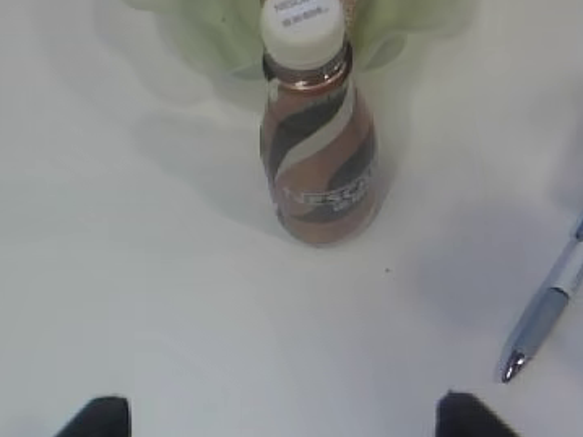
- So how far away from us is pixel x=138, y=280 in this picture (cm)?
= 44.2
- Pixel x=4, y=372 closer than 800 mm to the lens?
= Yes.
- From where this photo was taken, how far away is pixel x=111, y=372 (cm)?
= 41.9
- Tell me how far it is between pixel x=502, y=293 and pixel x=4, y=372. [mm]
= 268
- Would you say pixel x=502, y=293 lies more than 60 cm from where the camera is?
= No.
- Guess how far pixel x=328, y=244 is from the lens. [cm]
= 43.8
